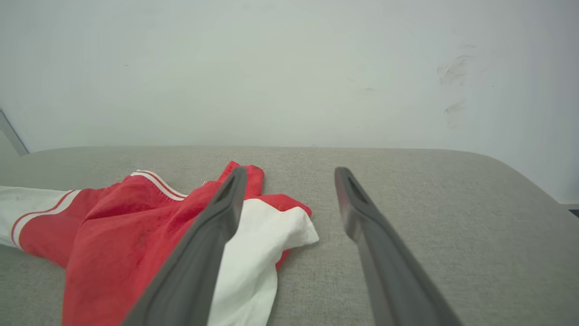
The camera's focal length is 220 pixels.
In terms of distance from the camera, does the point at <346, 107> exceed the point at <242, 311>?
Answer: Yes.
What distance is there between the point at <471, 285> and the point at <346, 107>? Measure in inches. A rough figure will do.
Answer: Roughly 18 inches.
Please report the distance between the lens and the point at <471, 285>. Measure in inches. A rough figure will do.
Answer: Roughly 7 inches.
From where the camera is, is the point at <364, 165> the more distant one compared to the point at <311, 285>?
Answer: Yes.
